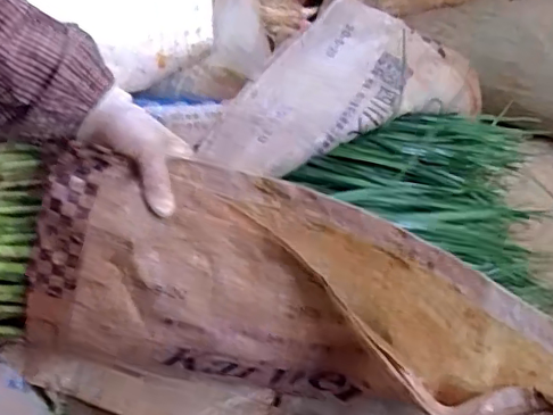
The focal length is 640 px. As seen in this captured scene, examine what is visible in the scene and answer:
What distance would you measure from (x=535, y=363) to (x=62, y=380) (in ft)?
1.583

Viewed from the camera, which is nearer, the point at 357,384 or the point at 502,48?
the point at 357,384

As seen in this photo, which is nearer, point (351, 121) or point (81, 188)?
point (81, 188)

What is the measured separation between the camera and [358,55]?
701mm

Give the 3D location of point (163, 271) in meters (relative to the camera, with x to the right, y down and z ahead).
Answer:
(-0.100, 0.056, 0.555)

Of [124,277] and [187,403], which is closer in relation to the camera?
[124,277]

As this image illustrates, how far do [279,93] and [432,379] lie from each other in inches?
12.14

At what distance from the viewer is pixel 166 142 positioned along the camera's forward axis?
0.572 meters

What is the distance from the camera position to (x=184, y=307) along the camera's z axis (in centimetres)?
56.2

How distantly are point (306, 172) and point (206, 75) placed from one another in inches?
8.22

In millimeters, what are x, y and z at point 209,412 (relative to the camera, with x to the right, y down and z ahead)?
(-72, 220, 683)

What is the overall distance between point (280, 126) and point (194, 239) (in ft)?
0.478

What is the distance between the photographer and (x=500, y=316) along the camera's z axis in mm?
492

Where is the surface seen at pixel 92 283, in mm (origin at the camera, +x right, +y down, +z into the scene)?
(-163, 68, 559)

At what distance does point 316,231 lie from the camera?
564mm

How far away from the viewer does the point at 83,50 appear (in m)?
0.540

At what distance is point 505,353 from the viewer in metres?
0.505

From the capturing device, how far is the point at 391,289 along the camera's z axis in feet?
1.820

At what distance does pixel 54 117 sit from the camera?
0.541 metres

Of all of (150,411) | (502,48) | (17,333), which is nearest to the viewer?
(17,333)

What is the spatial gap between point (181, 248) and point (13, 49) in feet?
0.695

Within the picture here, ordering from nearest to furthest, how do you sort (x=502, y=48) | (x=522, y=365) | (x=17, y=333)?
(x=522, y=365) < (x=17, y=333) < (x=502, y=48)

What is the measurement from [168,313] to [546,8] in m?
0.659
